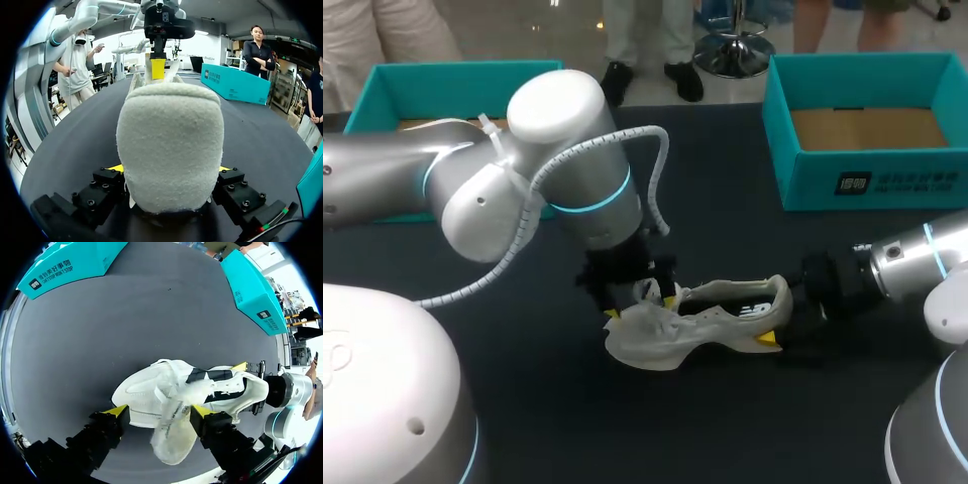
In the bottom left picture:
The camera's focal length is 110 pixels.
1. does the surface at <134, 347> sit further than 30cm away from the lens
no
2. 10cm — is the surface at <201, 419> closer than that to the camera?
yes
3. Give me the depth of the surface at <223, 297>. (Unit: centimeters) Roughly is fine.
25cm
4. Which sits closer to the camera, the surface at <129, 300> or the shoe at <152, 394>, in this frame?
the shoe at <152, 394>
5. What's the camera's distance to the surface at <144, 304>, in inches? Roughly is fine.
8in
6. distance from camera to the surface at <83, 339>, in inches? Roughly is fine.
7in
